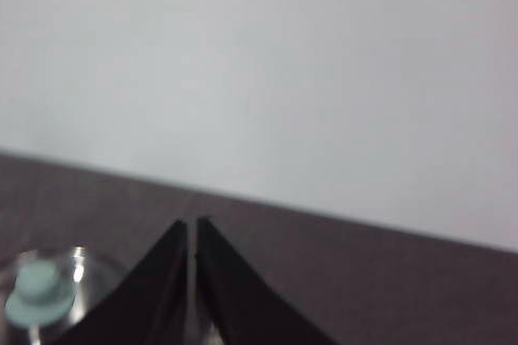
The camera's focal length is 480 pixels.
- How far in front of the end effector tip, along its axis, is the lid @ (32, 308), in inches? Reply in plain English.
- For the fingertips to be even with the lid @ (32, 308), the arm must advance 6.6 inches.
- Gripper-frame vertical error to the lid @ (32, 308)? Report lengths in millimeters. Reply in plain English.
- The up/down offset of the lid @ (32, 308) from the tool axis, in the tool frame, is 177 millimeters down.
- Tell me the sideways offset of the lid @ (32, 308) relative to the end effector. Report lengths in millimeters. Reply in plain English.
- Relative to the jaws, the side-to-side position of the lid @ (32, 308) is 113 millimeters to the left.
